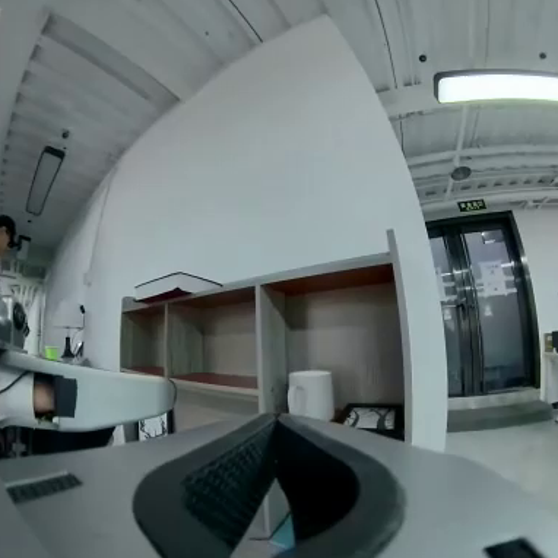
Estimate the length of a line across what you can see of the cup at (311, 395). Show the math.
Real size ≈ 8.0 cm
Edges: (288, 395), (333, 395)
Apparent size = 333 − 288 = 45 px
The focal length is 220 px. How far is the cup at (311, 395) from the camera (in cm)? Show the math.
Depth = focal length × real size ÷ apparent size = 220 × 8.0 ÷ 45 = 39.1 cm
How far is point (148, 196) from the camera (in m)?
1.003
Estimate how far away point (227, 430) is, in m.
0.089
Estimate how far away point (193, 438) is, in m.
0.075
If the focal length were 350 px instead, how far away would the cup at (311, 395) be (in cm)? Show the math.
Depth = focal length × real size ÷ apparent size = 350 × 8.0 ÷ 45 = 62.2 cm
